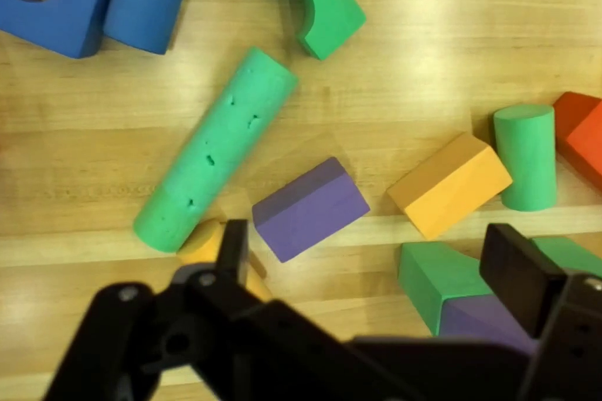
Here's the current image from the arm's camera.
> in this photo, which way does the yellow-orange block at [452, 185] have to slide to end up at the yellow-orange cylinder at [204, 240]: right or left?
left
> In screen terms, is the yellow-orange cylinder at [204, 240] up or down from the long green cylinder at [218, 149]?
down
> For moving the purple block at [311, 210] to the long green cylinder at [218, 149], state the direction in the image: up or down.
up
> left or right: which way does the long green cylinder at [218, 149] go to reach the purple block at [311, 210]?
right
